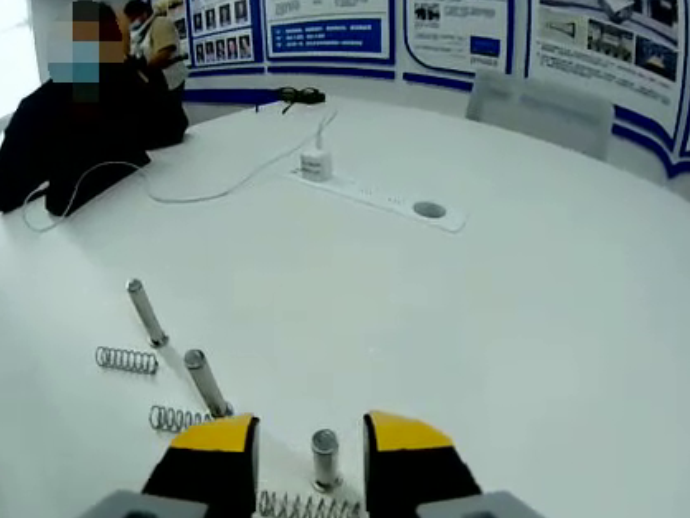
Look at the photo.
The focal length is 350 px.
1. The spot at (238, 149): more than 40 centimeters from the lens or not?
Yes.
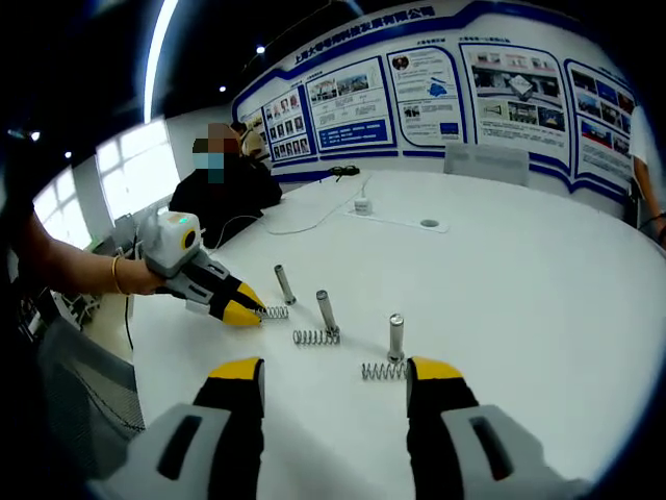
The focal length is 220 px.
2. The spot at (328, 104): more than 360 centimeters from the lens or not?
No.
